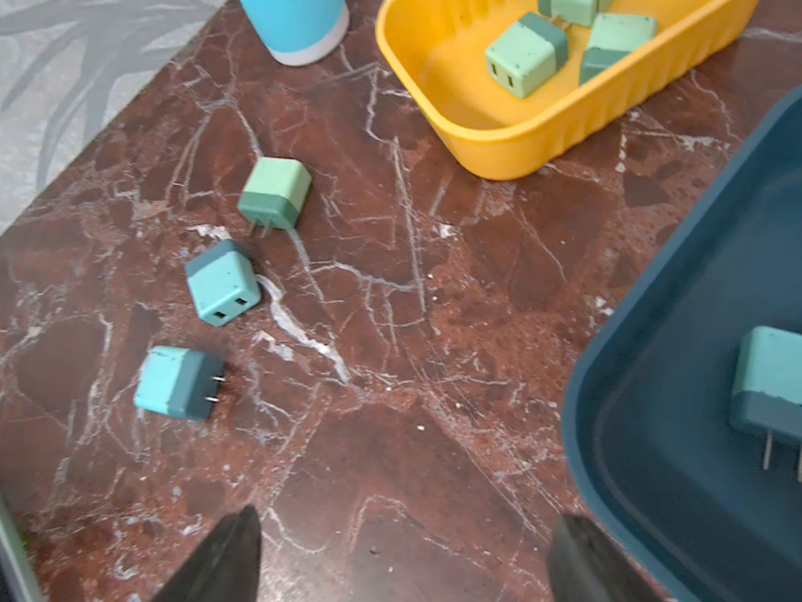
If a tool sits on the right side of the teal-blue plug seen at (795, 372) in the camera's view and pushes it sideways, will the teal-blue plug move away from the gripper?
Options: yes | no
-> no
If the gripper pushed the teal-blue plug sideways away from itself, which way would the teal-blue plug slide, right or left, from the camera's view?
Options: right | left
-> right
